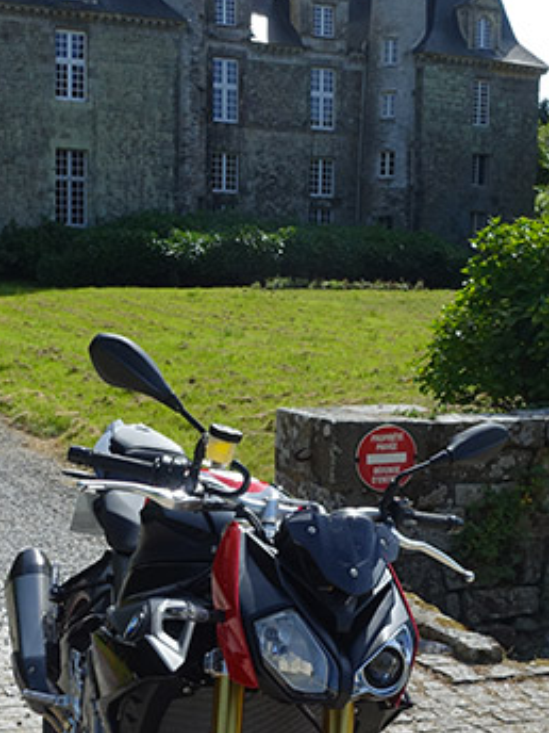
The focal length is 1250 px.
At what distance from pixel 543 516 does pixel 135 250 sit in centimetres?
2445

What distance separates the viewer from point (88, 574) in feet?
13.1

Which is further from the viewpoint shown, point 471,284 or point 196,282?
point 196,282

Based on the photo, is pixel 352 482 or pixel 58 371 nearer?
pixel 352 482

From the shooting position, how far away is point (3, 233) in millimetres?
33625

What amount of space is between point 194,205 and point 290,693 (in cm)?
3693

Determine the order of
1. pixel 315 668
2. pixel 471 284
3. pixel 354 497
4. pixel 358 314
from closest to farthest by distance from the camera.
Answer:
pixel 315 668 < pixel 354 497 < pixel 471 284 < pixel 358 314

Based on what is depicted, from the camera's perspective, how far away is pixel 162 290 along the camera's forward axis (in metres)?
28.2

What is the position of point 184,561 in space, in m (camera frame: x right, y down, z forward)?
(-0.21, 0.46, 2.93)

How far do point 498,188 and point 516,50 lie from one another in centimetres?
467

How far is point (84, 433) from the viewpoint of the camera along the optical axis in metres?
11.4

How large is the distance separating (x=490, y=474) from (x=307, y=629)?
5.41 meters

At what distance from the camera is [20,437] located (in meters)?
11.9

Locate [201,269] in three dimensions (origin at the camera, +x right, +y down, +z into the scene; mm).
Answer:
(-1876, -2423, 32129)

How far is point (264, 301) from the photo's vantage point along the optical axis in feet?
83.5

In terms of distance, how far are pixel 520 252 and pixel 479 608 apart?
253cm

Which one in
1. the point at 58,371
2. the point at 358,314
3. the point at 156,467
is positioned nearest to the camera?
the point at 156,467

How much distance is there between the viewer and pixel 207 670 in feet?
8.66

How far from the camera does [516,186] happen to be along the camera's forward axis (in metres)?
45.5

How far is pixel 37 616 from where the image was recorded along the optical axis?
4003 millimetres

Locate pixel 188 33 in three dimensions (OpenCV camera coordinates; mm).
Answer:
(-2582, -9756, 38122)

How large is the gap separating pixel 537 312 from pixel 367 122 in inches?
1415

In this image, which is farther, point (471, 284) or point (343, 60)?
point (343, 60)
